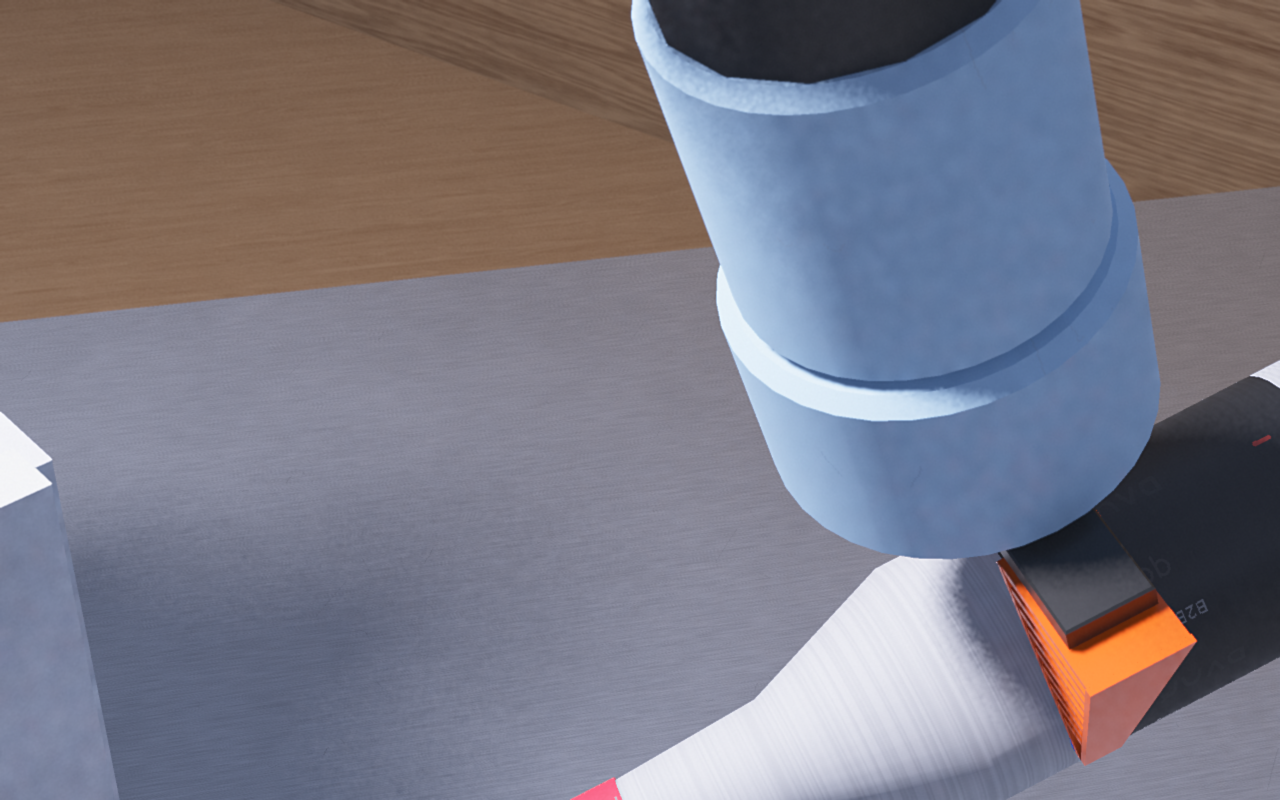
Q: 70 cm — is the point at (1112, 609) closer than that to the camera?
(A) Yes (B) No
A: A
Q: 10 cm — is the point at (1045, 249) closer than that to the camera?
(A) Yes (B) No
A: B
Q: 100 cm — is the point at (451, 213) closer than that to the camera?
(A) No (B) Yes
A: A
Q: 170 cm — is the point at (1106, 133) closer than that to the camera?
(A) No (B) Yes
A: A
Q: 80 cm — is the point at (991, 268) closer than that to the camera?
(A) No (B) Yes
A: B
Q: 200 cm — is the point at (668, 416) closer than that to the camera?
(A) Yes (B) No
A: A
Q: please estimate depth for the point at (1131, 346)
(A) 101 cm (B) 60 cm (C) 36 cm
A: C
